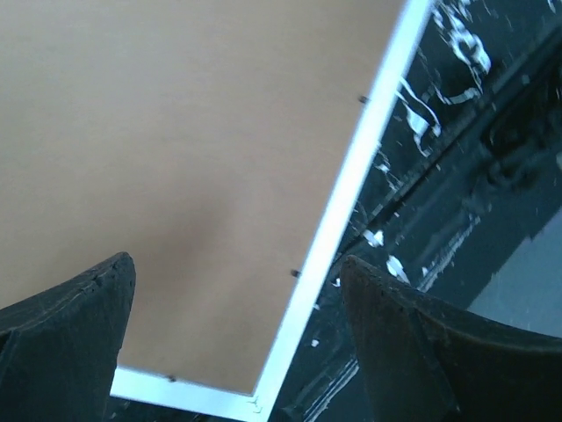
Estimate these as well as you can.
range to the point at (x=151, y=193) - 0.22 m
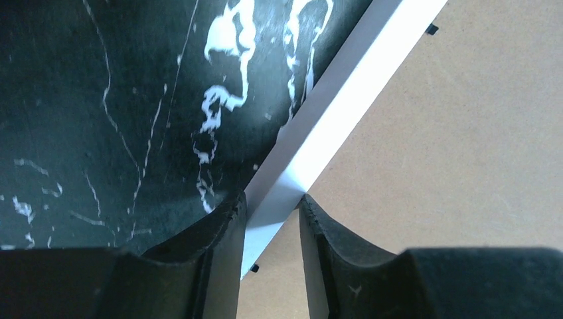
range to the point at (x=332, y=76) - 0.14 m
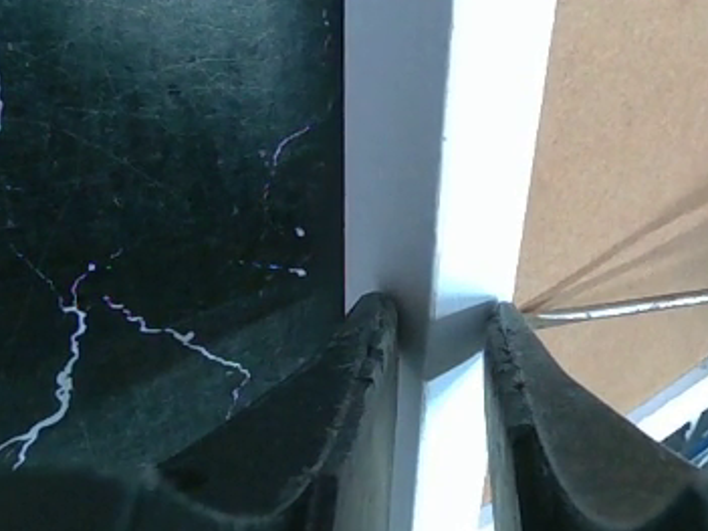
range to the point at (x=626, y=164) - 0.16 m
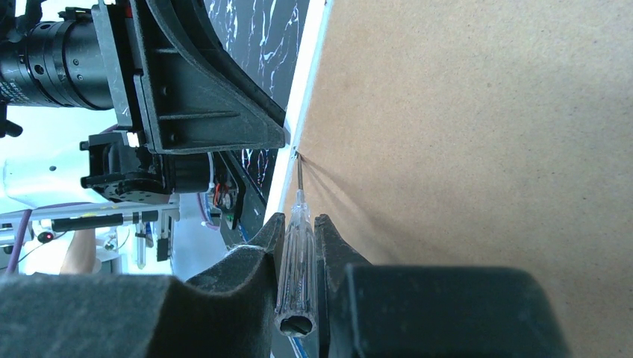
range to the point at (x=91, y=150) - 0.37 m
